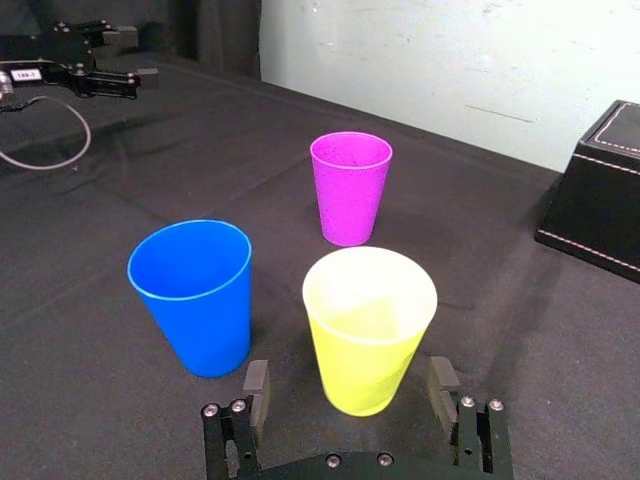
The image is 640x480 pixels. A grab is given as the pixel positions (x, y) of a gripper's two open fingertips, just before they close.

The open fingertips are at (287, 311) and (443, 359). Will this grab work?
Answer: Yes

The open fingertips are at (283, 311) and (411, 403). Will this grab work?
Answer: Yes

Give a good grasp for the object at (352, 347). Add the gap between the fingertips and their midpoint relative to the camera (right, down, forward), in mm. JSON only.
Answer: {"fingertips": [[285, 316], [448, 340]], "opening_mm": 86, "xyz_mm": [21, 43, 207]}

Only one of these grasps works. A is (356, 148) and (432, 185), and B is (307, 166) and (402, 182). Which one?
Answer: B

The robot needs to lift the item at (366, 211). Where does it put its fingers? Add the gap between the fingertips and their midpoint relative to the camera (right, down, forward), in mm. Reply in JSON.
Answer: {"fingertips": [[298, 179], [401, 184]], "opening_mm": 85, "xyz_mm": [21, -53, 325]}

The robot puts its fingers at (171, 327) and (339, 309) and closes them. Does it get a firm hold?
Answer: No

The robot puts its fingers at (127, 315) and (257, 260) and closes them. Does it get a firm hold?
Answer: Yes

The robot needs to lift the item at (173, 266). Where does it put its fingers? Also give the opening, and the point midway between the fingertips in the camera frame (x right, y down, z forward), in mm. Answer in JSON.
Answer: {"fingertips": [[123, 316], [273, 274]], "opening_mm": 85, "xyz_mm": [-69, 28, 225]}

